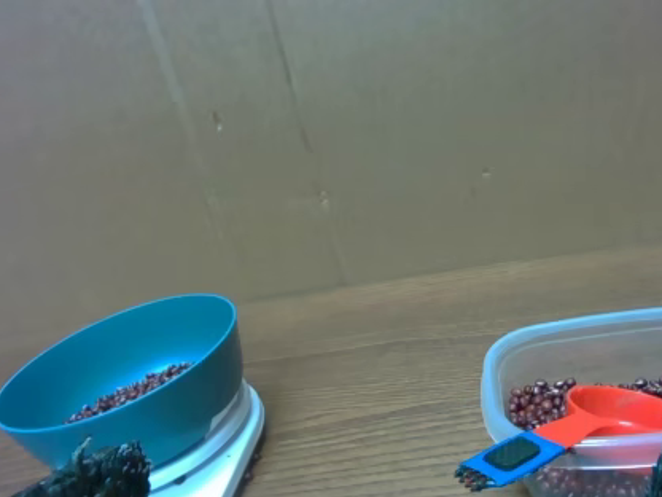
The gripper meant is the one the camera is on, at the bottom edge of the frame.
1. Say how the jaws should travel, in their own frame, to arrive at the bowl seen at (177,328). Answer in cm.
left 19.6 cm, down 14.9 cm and forward 31.6 cm
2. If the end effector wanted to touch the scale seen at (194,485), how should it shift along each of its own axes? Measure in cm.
left 14.1 cm, down 19.7 cm and forward 18.7 cm
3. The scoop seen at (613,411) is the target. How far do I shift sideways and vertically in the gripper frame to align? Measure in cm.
right 11.5 cm and down 10.9 cm
